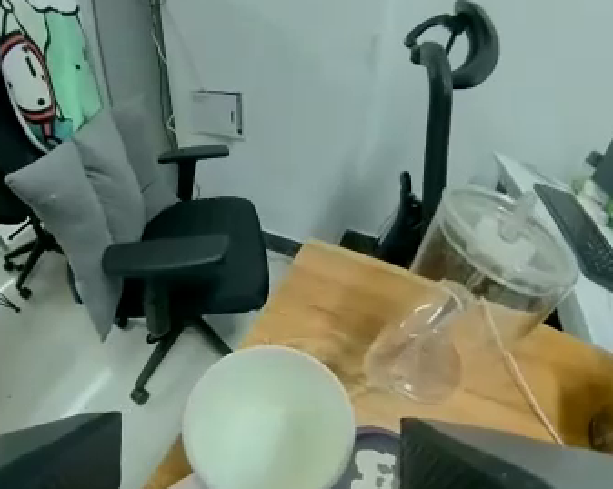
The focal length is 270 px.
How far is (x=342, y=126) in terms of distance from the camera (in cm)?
108.3

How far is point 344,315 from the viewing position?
279 millimetres

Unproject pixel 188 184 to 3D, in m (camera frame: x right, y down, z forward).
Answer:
(-0.419, -0.228, 0.934)

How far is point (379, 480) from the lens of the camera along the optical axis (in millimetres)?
145

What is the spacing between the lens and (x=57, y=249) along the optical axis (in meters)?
1.193

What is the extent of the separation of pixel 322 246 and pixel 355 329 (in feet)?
0.423

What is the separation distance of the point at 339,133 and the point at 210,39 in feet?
2.168

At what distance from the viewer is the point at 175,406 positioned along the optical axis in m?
0.797

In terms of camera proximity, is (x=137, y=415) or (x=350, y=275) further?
(x=137, y=415)

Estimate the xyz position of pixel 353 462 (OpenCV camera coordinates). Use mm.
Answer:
(39, 147, 155)

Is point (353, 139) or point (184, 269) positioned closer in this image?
point (184, 269)

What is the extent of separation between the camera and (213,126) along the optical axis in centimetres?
121.6

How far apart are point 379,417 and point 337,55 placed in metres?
1.100

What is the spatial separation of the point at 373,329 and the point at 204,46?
4.175 ft

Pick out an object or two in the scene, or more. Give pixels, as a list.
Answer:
- white cup (268,431)

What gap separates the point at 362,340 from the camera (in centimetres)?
25.7

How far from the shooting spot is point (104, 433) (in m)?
0.053

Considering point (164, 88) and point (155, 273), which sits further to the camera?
point (164, 88)
